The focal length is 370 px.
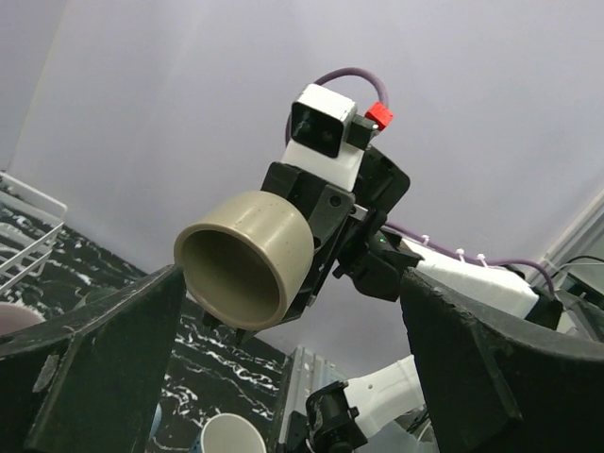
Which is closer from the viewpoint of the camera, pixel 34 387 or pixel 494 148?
pixel 34 387

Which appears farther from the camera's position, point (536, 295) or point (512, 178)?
point (512, 178)

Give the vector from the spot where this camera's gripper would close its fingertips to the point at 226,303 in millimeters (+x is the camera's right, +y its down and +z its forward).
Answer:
(-37, 23, 57)

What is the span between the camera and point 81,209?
2.610 feet

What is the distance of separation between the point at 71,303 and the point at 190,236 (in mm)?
520

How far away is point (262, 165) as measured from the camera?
2.353ft

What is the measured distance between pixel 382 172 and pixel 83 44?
69.4 centimetres

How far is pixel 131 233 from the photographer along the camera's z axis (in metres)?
0.788

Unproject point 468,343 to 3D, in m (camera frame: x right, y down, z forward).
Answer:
(0.042, 0.028, 0.089)

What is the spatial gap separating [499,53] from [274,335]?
0.684m

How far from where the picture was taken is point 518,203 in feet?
2.260

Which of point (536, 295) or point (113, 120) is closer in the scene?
point (536, 295)

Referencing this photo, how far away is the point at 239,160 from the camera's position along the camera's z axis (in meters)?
0.723

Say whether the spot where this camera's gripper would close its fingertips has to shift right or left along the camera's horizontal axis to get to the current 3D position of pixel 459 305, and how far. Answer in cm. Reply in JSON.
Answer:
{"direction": "right", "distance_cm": 4.7}

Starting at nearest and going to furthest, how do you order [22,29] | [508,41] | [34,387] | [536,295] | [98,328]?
[34,387] → [98,328] → [536,295] → [508,41] → [22,29]

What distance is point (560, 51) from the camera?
0.602m

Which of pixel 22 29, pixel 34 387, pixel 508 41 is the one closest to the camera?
pixel 34 387

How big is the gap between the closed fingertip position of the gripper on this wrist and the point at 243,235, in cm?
3.2

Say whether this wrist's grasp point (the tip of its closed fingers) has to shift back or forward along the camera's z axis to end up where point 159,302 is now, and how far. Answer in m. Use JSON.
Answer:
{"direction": "back", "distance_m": 0.027}

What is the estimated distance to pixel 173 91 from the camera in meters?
0.709

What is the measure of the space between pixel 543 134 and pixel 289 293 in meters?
0.672

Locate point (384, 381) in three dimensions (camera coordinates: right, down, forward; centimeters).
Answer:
(12.1, 20.7, 50.0)

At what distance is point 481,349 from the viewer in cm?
8.3

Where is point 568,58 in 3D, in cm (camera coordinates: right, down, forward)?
(45.2, -28.1, 60.5)

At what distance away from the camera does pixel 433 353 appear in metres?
0.112

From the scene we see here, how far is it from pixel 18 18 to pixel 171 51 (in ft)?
0.847

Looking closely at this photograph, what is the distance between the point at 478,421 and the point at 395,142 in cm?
63.3
